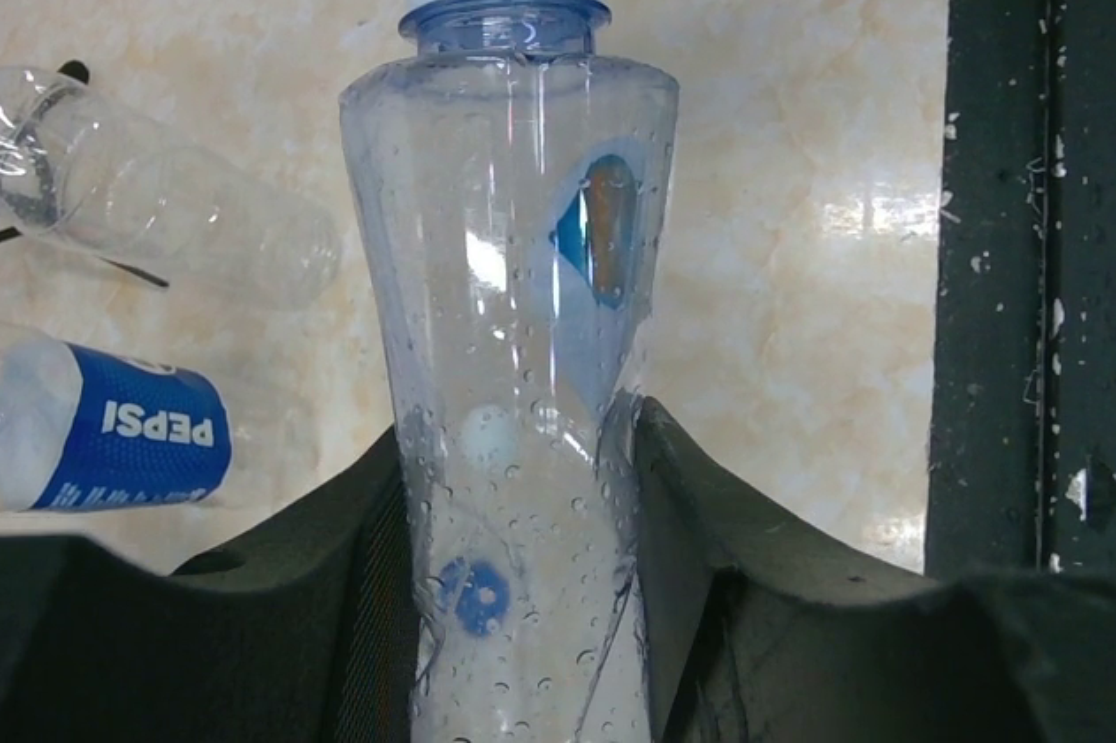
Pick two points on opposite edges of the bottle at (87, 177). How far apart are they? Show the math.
Actual size ≈ 5.9 cm
Edge pixels: (55, 242), (123, 106)
Apparent size = √((123 - 55)² + (242 - 106)²) = 152 px
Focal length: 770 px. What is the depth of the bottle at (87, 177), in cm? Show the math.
Depth = focal length · actual size / apparent size = 770 · 5.9 / 152 = 29.9 cm
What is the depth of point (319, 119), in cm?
43.9
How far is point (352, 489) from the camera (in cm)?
9.9
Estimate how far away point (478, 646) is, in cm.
11.1
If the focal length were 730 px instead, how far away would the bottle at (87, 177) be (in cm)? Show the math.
Depth = focal length · actual size / apparent size = 730 · 5.9 / 152 = 28.3 cm
